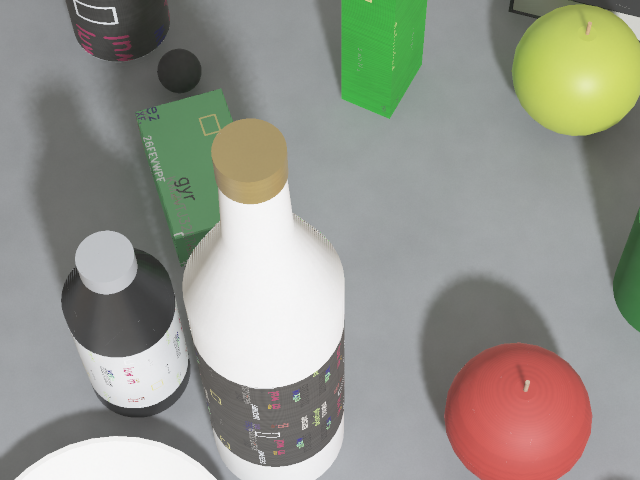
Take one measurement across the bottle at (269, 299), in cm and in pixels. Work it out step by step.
Physical size ~ 7.4 cm
Endpoints: (183, 299), (344, 299)
Size in pixels = 344 - 183 = 161 px
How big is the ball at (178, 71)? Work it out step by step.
Physical size ~ 2.9 cm
Endpoints: (157, 71), (201, 71)
Size in pixels = 201 - 157 = 44 px
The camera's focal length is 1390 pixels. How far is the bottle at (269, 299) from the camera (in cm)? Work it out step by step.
Distance = focal length * physical size / size in pixels = 1390 * 7.4 / 161 = 63.9 cm
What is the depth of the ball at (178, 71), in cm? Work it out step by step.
Distance = focal length * physical size / size in pixels = 1390 * 2.9 / 44 = 91.6 cm
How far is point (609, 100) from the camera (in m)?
0.85
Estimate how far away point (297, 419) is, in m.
0.70
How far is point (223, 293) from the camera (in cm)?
61.5
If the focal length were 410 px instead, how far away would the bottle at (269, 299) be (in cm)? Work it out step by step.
Distance = focal length * physical size / size in pixels = 410 * 7.4 / 161 = 18.8 cm
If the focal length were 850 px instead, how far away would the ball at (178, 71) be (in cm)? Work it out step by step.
Distance = focal length * physical size / size in pixels = 850 * 2.9 / 44 = 56.0 cm
